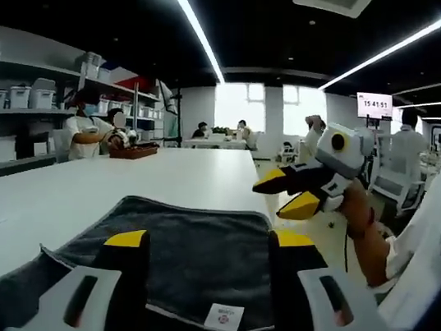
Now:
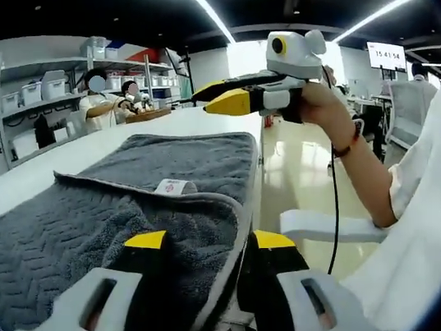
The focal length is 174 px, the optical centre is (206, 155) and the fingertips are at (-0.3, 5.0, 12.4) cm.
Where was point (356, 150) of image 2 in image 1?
[368, 232]
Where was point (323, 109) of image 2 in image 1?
[353, 200]
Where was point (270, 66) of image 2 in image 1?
[320, 156]
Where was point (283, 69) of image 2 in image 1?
[335, 165]
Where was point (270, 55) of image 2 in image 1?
[325, 147]
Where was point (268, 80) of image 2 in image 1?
[322, 178]
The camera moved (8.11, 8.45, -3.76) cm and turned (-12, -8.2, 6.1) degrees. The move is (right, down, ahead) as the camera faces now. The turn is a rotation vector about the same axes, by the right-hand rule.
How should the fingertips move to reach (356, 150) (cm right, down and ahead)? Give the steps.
Match in image 1: (368, 232)
Lens distortion: too large to triangulate
Depth ~ 20.2 cm
Right of the camera ~ 24.0 cm
Down from the camera ~ -0.7 cm
From the fingertips = (right, down, depth) - fingertips = (24.0, -0.7, 20.2) - (-0.3, 5.0, 12.4) = (24.3, -5.7, 7.8) cm
Is that point where the fingertips would close? no
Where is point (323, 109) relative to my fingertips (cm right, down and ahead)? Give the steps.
Match in image 1: (353, 200)
Lens distortion: too large to triangulate
Depth ~ 21.1 cm
Right of the camera ~ 17.6 cm
Down from the camera ~ -6.9 cm
From the fingertips = (right, down, depth) - fingertips = (17.6, -6.9, 21.1) - (-0.3, 5.0, 12.4) = (17.9, -11.9, 8.7) cm
Is that point where the fingertips would close? no
